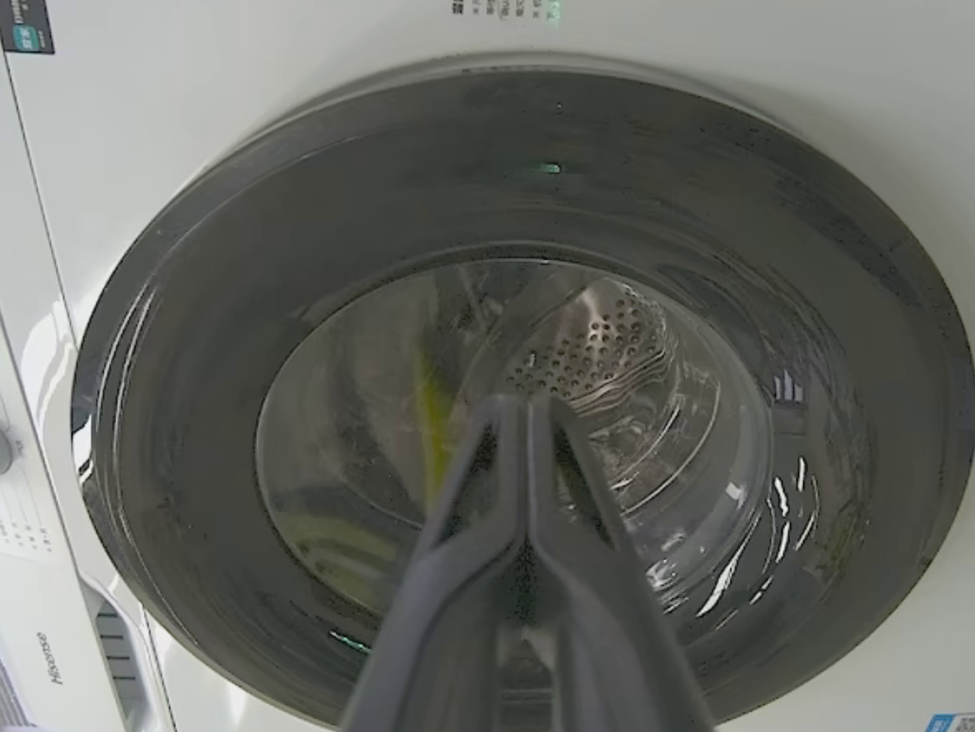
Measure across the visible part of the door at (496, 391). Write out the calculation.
Real size ~ 41.9 cm
Edge pixels: (74, 397), (973, 385)
Size in pixels = sqrt((973 - 74)**2 + (397 - 385)**2) = 899 px
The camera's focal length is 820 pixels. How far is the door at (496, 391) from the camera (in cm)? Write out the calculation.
Depth = focal length * real size / size in pixels = 820 * 41.9 / 899 = 38.2 cm
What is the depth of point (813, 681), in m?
0.546
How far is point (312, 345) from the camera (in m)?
0.421
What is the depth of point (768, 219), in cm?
33.6
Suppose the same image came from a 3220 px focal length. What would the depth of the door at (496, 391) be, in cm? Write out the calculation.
Depth = focal length * real size / size in pixels = 3220 * 41.9 / 899 = 150.1 cm
